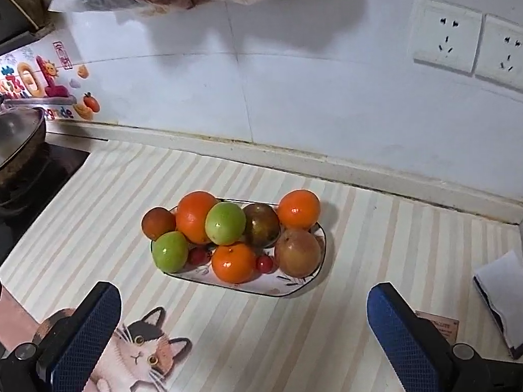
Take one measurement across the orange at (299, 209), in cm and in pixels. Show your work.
Physical size ≈ 6.3 cm
Edge pixels: (278, 206), (320, 212)
Size in the image = sqrt((320 - 278)^2 + (212 - 206)^2) = 42 px
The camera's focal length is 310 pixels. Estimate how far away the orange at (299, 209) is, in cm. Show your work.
Distance from the camera = focal length * physical size / size in the image = 310 * 6.3 / 42 = 46.5 cm
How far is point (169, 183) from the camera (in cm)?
63.6
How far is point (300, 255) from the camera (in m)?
0.404
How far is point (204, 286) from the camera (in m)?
0.466
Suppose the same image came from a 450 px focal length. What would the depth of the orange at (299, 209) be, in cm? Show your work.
Distance from the camera = focal length * physical size / size in the image = 450 * 6.3 / 42 = 67.5 cm
